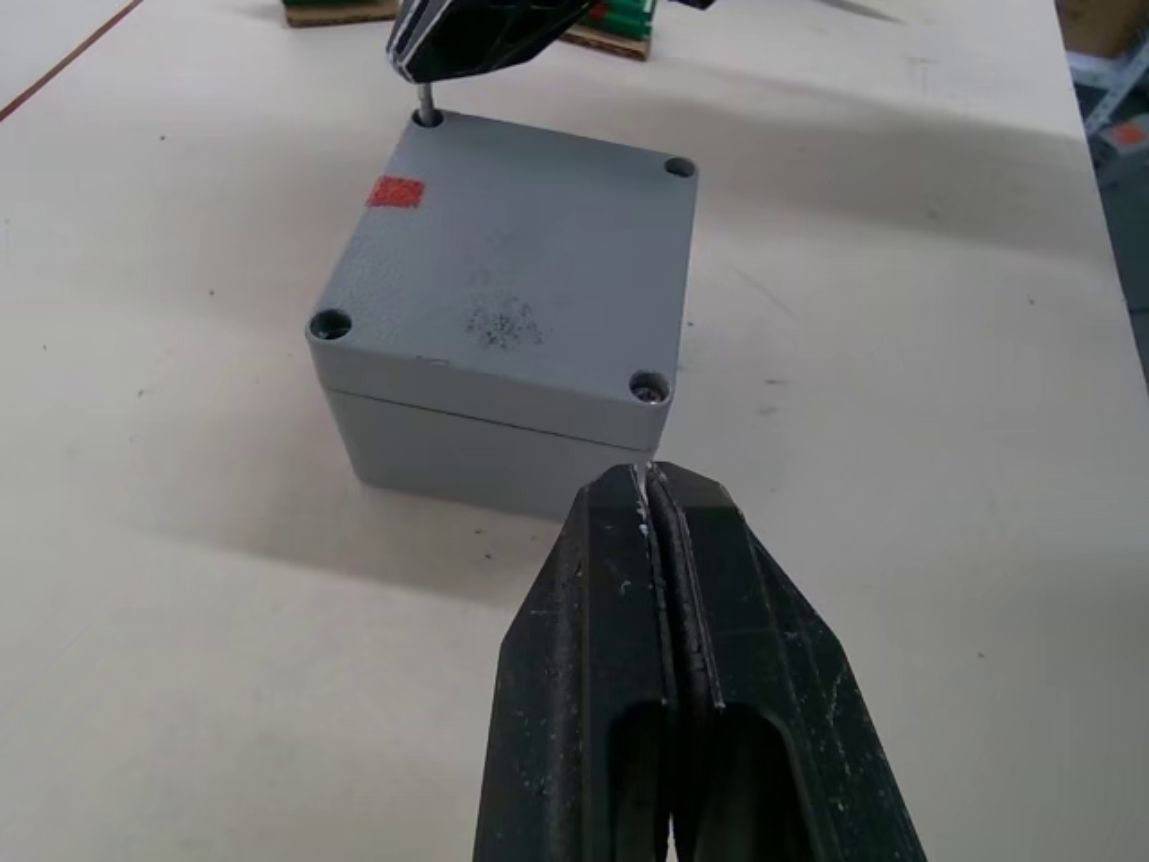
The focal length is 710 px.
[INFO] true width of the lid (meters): 0.070
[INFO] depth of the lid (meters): 0.148
